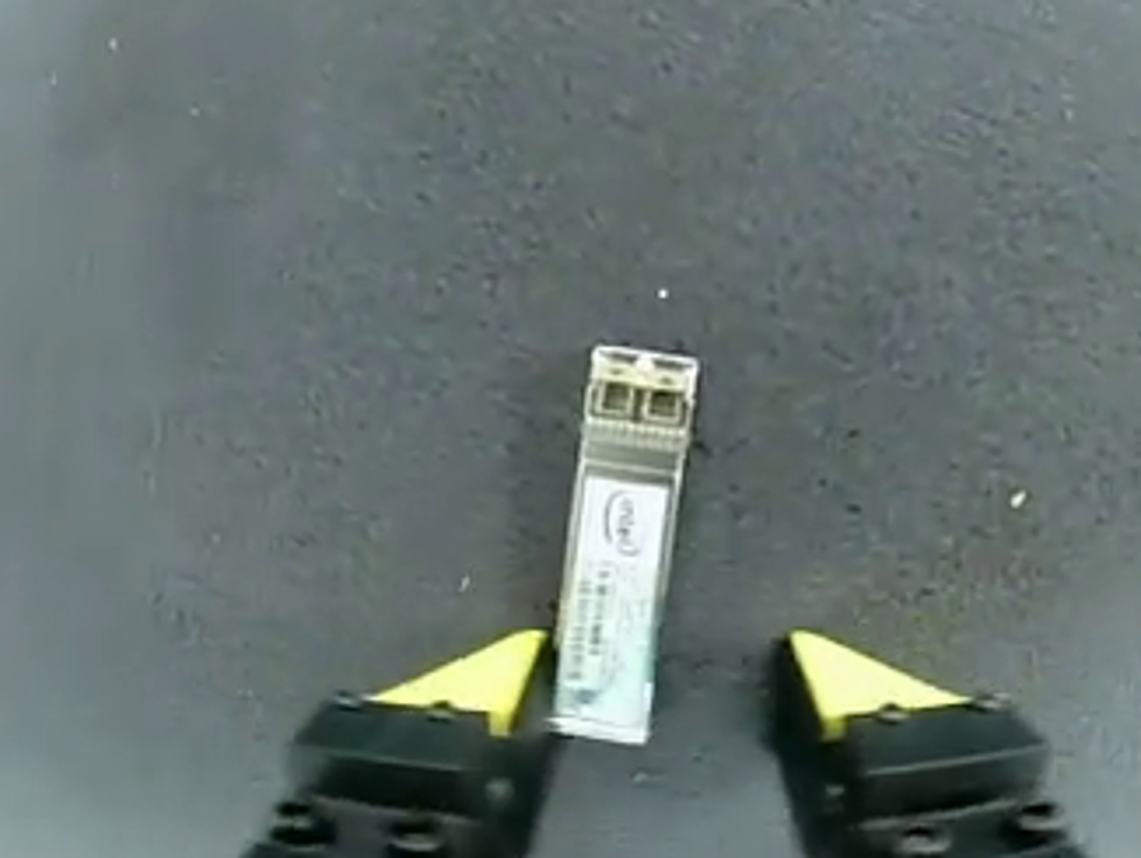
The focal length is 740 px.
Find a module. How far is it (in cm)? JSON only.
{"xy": [624, 548], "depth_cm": 9.5}
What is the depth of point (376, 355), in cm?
10.5
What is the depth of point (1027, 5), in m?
0.10
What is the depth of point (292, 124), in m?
0.11
